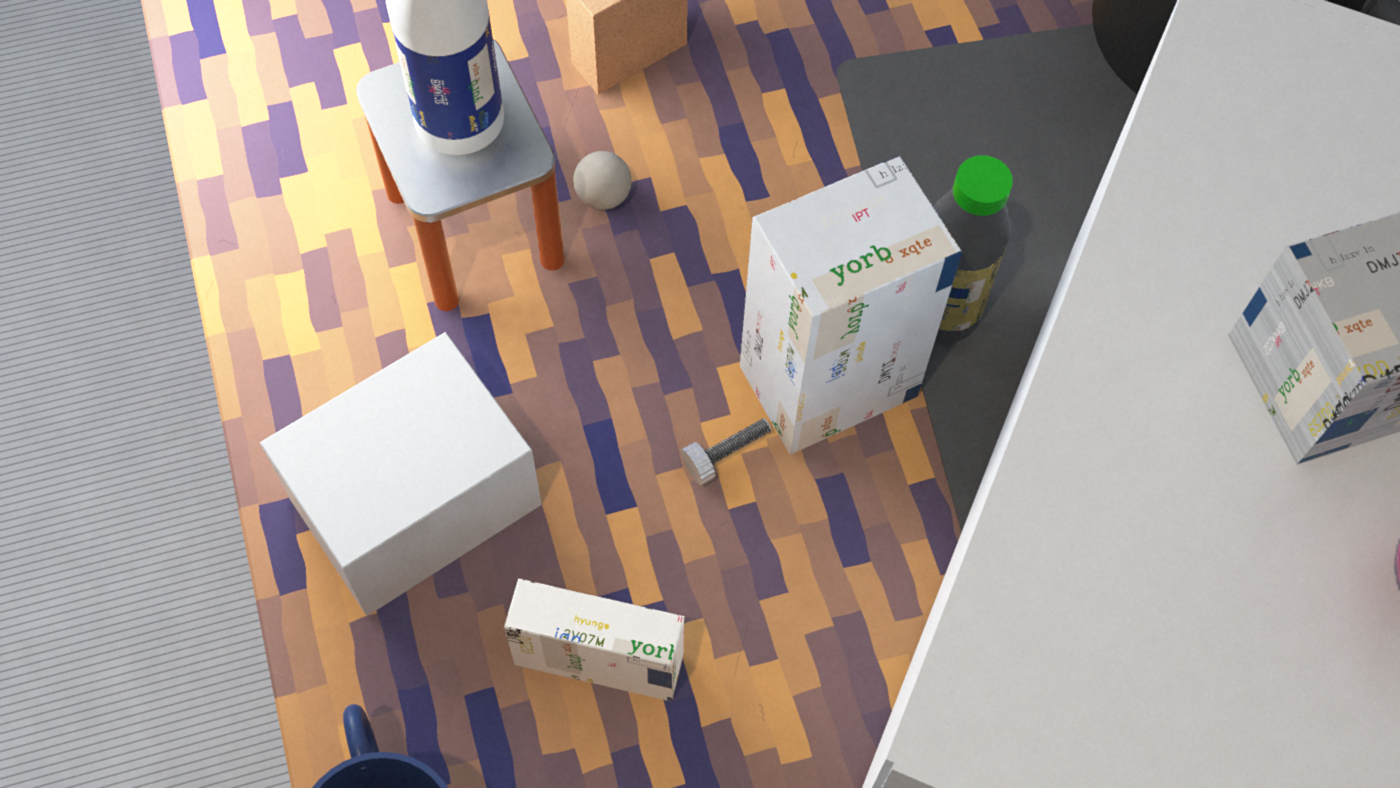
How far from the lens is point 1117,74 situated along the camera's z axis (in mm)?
1109

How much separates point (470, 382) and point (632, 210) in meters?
0.197

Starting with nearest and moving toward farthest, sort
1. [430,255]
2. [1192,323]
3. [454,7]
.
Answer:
[1192,323] → [454,7] → [430,255]

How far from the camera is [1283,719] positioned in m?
0.650

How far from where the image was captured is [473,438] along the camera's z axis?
905 millimetres

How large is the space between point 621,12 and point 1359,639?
1.935 ft

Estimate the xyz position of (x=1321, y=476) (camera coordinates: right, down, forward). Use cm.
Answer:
(25.6, 3.4, 69.4)

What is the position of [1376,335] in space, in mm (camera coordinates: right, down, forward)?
(256, -22, 637)

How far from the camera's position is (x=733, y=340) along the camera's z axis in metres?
1.022

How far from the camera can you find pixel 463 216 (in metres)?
1.057

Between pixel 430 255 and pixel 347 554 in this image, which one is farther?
pixel 430 255

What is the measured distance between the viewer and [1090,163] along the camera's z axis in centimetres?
108.0

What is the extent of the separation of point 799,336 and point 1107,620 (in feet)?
0.857

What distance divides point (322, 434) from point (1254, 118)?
0.498m

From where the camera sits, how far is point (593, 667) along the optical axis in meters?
0.899

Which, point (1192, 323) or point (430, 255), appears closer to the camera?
point (1192, 323)

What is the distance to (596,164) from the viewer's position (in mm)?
1033
